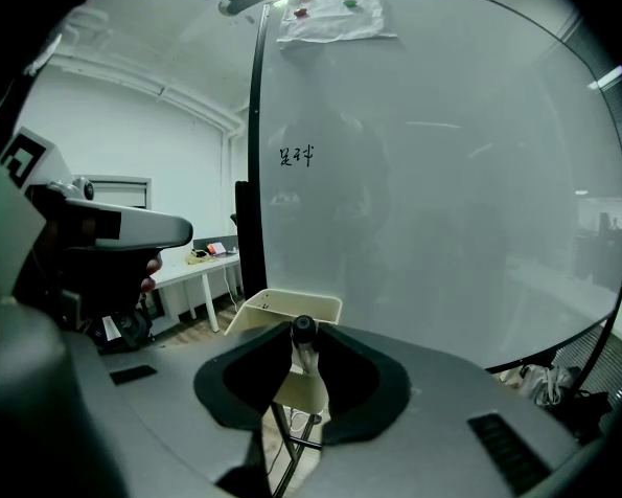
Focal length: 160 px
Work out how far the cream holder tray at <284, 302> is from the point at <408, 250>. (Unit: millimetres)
180 mm
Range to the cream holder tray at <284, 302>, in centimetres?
22.4 cm
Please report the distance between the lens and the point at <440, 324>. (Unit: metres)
0.171 m
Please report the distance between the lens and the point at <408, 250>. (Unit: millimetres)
173 mm
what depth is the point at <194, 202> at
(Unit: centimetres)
183.0 cm
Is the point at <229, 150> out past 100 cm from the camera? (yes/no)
Yes
